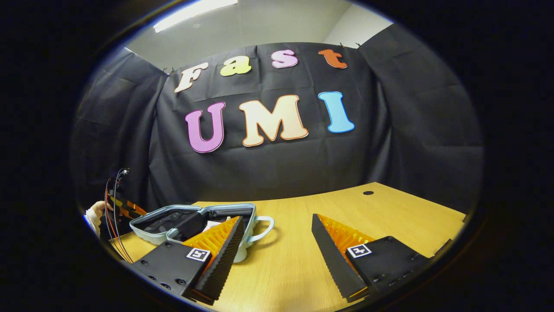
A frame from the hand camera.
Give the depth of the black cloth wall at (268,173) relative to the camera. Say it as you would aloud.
eight hundred forty-four millimetres
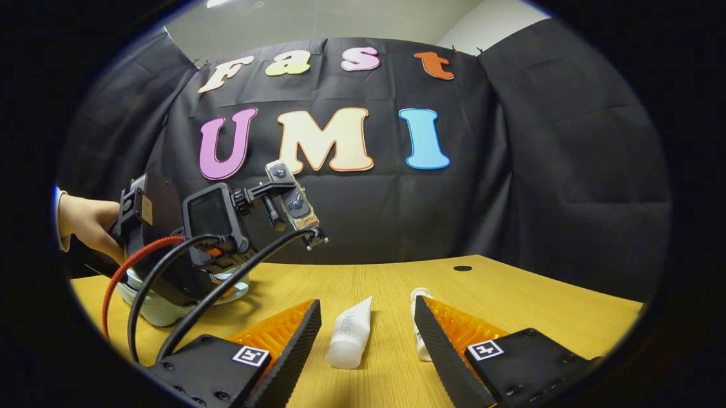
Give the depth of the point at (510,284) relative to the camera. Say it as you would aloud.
three hundred sixty-three millimetres
